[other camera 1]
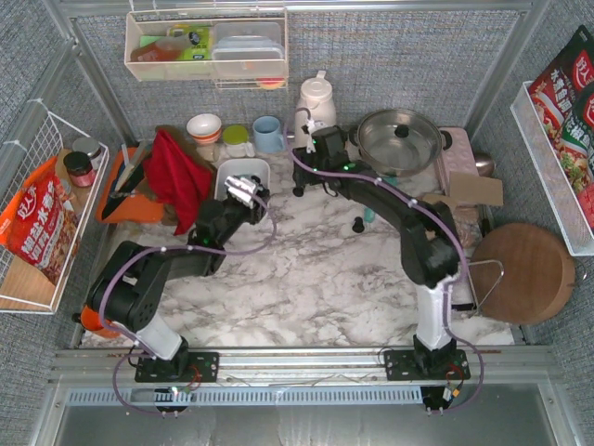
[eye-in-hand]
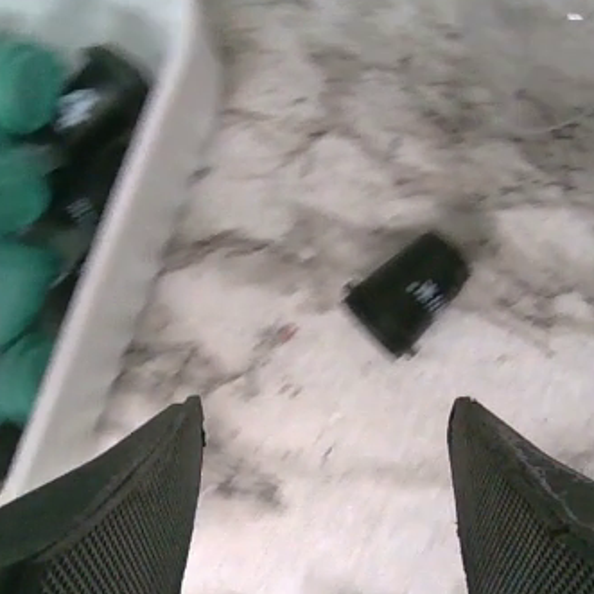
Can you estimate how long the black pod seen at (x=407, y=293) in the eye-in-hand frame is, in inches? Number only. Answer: 1.8
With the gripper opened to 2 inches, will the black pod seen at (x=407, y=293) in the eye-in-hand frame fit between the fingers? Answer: Yes
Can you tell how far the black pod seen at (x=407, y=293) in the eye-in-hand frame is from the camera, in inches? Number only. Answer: 9.8
